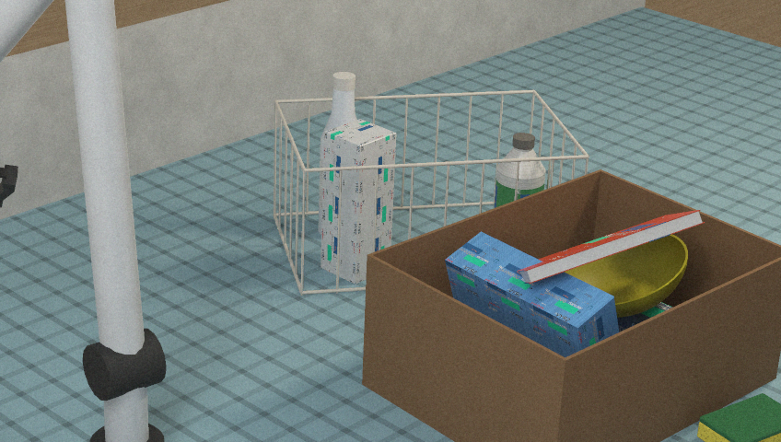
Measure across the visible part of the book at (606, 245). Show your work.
Physical span ≈ 21.0 cm
Endpoints: (522, 275), (699, 214)
Span in the image = √((699 − 522)² + (275 − 214)²) = 187 px
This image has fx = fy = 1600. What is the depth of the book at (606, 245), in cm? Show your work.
Depth = focal length × physical span ÷ span in the image = 1600 × 21.0 ÷ 187 = 179.7 cm
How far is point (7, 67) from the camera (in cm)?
215.5
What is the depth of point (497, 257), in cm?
182.9
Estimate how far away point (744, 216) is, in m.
2.340
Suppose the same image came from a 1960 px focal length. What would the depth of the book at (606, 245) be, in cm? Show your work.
Depth = focal length × physical span ÷ span in the image = 1960 × 21.0 ÷ 187 = 220.1 cm
